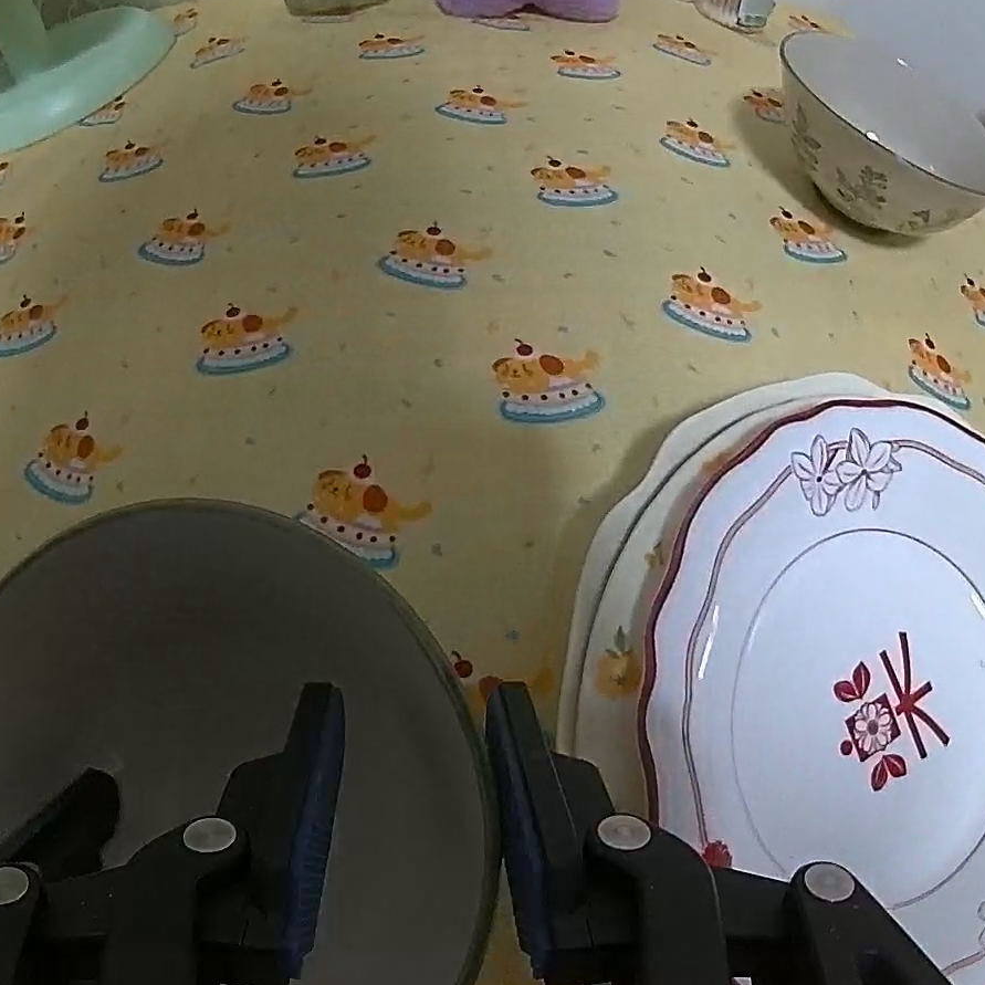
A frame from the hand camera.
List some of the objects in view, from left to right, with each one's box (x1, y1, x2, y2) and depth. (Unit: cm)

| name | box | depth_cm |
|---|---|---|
| white plate | [556, 373, 887, 754] | 18.4 |
| white plate | [573, 400, 819, 817] | 15.0 |

